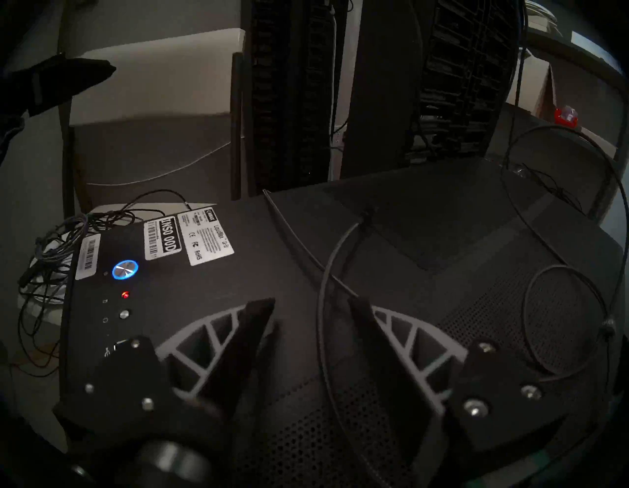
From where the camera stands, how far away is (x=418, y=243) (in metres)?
0.195

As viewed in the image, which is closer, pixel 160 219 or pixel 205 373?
pixel 205 373

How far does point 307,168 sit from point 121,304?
101.1cm

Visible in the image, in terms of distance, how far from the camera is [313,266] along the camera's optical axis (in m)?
0.165

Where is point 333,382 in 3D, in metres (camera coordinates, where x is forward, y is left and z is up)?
(0.106, -0.010, -0.067)

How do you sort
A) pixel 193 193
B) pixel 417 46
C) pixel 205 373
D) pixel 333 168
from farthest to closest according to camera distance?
1. pixel 333 168
2. pixel 193 193
3. pixel 417 46
4. pixel 205 373

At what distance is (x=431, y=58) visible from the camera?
0.913 feet

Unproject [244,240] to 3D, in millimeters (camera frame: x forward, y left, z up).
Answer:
(180, 51, -1)

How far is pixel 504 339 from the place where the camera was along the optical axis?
0.126 meters

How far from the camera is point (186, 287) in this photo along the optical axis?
0.460 feet

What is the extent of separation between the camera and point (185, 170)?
2.990 ft

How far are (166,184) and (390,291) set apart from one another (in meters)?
1.004

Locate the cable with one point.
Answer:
(325, 275)

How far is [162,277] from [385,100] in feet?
1.200

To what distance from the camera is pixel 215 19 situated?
0.666 metres

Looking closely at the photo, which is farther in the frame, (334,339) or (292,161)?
(292,161)

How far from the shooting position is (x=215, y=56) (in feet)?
1.588

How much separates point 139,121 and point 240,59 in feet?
1.004
